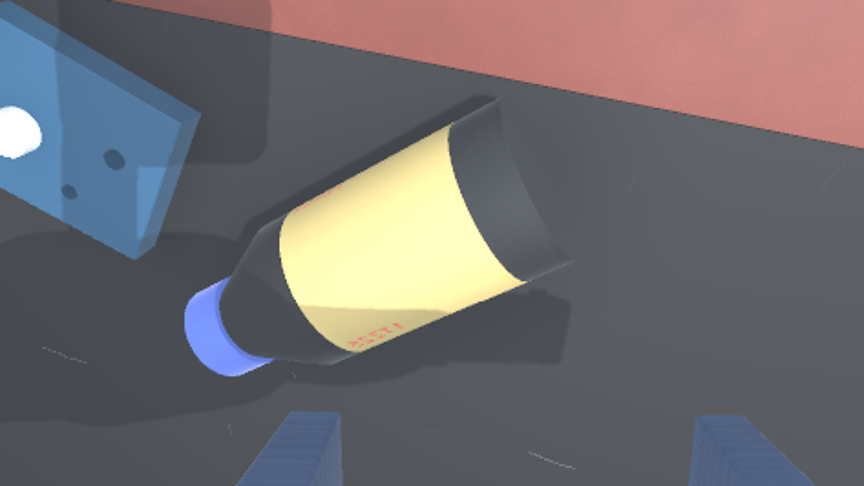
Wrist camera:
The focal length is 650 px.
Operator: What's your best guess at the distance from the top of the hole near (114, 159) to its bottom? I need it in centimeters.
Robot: 0.6
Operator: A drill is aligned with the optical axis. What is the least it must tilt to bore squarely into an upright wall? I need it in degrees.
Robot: 61
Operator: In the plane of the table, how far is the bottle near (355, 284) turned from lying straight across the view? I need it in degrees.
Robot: 32
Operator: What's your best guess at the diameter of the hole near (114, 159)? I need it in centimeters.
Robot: 0.7
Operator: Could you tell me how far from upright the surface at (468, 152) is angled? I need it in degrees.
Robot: 38
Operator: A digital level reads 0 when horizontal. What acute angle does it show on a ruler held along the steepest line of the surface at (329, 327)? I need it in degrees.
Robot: 12
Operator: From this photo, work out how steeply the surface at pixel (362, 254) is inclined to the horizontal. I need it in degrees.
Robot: 23
